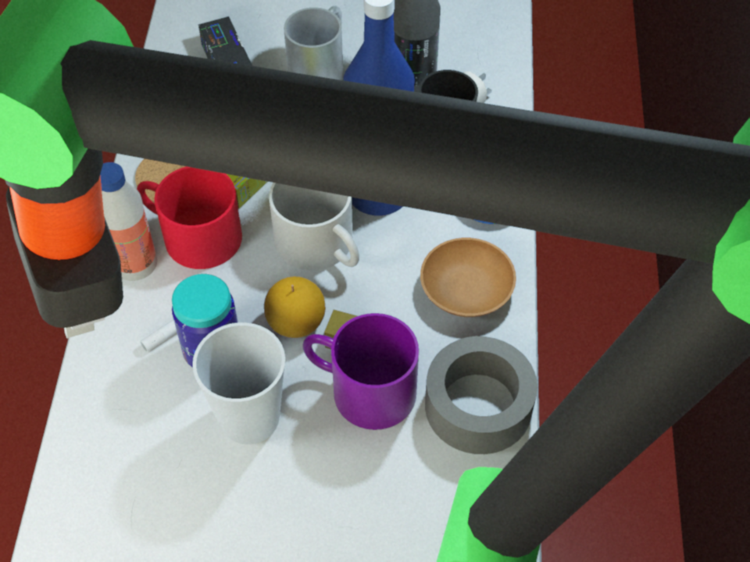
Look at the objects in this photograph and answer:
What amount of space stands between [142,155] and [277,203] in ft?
2.291

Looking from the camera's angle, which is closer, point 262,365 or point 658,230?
point 658,230

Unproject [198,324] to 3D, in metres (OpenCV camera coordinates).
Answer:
(-0.177, 0.044, 1.160)

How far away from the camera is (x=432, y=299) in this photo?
49.64 inches

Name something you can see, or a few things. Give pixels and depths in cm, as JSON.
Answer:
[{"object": "mug", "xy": [313, 33], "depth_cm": 147.5}]

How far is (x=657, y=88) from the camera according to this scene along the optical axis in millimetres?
2216

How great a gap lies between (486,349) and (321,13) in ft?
1.669

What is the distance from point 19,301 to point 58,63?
1.563 m

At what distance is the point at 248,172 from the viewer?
0.599m

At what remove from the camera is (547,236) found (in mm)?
2171

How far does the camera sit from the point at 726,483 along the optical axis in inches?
62.40

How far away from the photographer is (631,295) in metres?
2.093

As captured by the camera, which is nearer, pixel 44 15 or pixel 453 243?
pixel 44 15

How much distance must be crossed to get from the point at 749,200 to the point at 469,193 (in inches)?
5.10

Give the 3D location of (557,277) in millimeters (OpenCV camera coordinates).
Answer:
(334, -6, 2116)

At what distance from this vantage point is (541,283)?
2.108m

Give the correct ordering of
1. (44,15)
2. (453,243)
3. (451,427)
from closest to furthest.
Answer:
(44,15) → (451,427) → (453,243)

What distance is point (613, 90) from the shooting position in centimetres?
238.9
